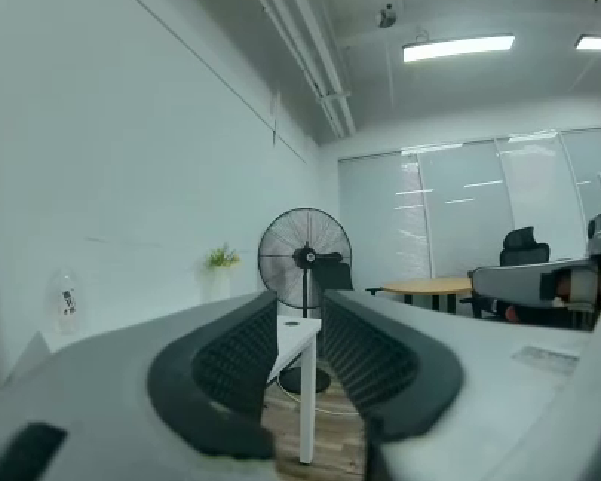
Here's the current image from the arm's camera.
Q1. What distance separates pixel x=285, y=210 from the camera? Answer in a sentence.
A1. That's 2.07 metres.

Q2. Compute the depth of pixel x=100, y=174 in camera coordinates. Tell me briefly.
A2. 0.62 metres or so.

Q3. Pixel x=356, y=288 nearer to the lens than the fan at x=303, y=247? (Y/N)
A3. N

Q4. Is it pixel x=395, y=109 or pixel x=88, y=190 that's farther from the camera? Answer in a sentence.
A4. It's pixel x=395, y=109.

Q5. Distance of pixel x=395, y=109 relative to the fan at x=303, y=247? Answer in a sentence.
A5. That's roughly 2.45 metres.

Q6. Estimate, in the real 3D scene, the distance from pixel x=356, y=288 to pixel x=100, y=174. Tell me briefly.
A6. About 2.74 metres apart.

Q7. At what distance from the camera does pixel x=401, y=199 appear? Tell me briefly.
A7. Estimated at 2.67 metres.

